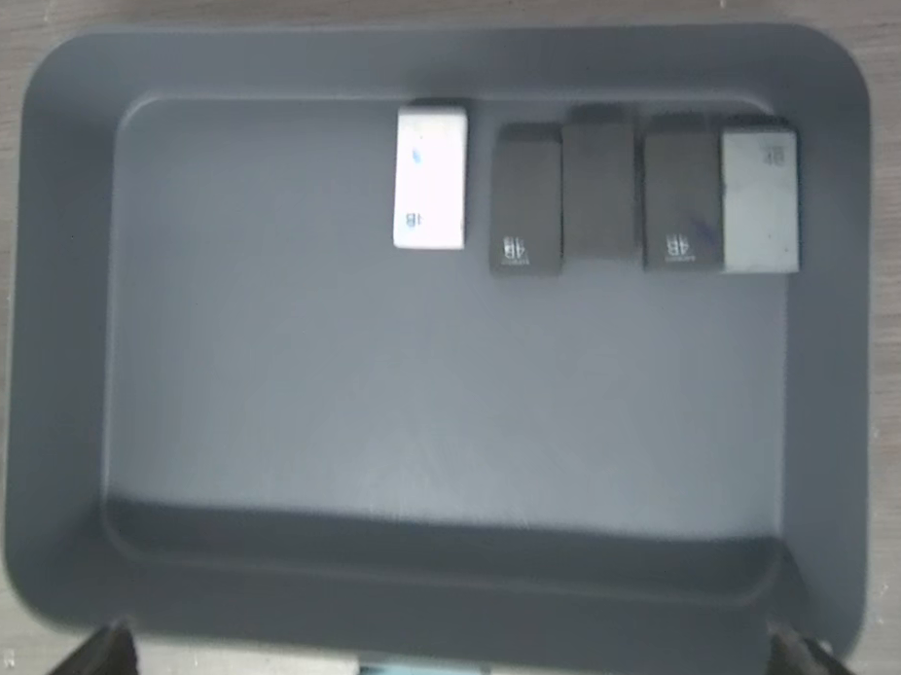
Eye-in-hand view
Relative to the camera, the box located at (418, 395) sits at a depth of 9.5 inches.
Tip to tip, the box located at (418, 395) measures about 10.8 inches.
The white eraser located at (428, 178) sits 9.2 inches from the camera.
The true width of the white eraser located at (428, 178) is 1.0 inches.
